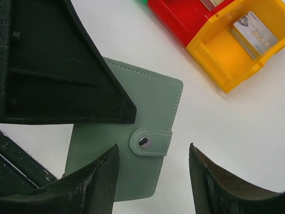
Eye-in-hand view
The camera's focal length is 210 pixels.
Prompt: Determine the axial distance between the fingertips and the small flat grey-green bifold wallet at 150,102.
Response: Around 3.5 centimetres forward.

